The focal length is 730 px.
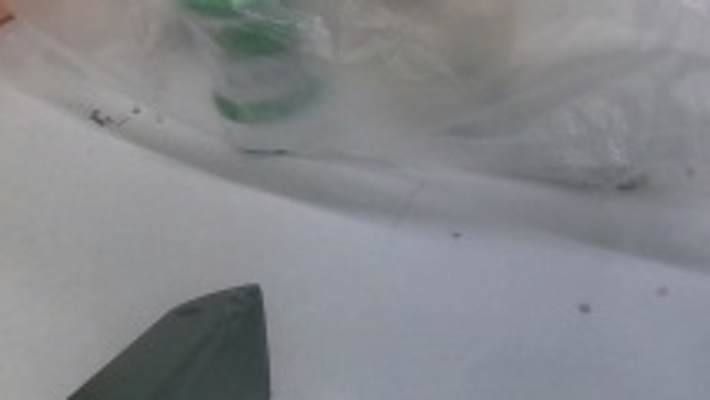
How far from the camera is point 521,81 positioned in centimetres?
19.6

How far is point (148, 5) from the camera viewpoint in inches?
10.38

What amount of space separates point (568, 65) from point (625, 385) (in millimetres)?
84

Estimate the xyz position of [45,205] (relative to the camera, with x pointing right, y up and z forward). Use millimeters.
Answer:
(-102, -3, 266)

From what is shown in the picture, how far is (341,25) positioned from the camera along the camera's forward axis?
217 millimetres

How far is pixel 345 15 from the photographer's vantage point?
21.5cm

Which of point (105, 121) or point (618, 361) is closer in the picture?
point (618, 361)

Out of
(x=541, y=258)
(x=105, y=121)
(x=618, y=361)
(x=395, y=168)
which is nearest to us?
(x=618, y=361)

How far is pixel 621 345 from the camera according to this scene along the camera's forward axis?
0.18 metres

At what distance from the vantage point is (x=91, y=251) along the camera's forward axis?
24.4cm

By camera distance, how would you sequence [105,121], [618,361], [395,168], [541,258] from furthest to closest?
[105,121]
[395,168]
[541,258]
[618,361]

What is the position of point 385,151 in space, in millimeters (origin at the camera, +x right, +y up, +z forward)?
(11, 15, 240)

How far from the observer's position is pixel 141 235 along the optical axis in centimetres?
24.5

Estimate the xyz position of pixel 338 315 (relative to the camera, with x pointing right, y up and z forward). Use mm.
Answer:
(-4, -32, 204)

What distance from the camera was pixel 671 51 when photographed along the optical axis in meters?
0.17

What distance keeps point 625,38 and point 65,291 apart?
0.18m

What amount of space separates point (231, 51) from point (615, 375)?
152 mm

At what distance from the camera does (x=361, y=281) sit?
8.31 inches

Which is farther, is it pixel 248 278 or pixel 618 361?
pixel 248 278

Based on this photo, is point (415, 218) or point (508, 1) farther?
point (415, 218)

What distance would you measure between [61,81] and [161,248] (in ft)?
0.39

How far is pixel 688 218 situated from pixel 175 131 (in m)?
0.18
